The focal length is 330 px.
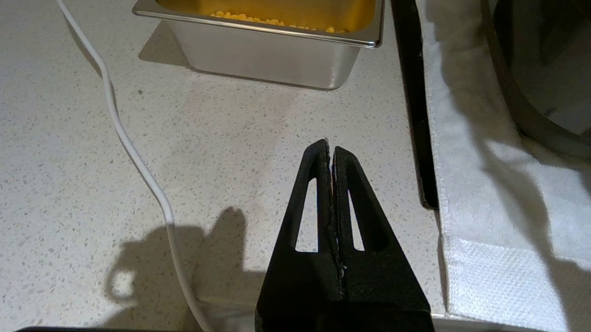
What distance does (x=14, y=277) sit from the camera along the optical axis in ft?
0.91

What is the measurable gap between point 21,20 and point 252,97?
1.170ft

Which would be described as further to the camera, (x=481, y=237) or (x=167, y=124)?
(x=167, y=124)

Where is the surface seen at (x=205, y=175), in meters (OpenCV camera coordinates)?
(-0.092, 0.010, 0.337)

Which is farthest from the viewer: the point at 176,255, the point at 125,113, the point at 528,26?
the point at 125,113

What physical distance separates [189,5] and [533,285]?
1.560 feet

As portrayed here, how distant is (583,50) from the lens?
27.0 centimetres

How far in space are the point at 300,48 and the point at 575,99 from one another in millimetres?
260

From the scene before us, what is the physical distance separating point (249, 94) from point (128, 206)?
0.18 metres

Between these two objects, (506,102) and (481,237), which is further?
(506,102)

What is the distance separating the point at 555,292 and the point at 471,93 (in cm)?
23.4

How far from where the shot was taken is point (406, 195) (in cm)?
33.3

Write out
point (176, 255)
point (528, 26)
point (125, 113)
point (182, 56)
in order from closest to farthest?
point (176, 255) < point (528, 26) < point (125, 113) < point (182, 56)

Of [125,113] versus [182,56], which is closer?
[125,113]

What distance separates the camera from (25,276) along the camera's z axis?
0.914 ft

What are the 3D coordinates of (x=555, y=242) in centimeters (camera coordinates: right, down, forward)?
(24.3, 7.1, 30.7)

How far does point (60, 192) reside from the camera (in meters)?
0.32

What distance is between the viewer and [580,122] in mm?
302

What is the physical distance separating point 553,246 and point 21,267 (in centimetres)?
47.7

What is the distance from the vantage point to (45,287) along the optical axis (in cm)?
27.4

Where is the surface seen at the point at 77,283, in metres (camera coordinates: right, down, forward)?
(-0.185, 0.099, 0.276)

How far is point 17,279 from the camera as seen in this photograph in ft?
0.91

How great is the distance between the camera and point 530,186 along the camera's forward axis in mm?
338
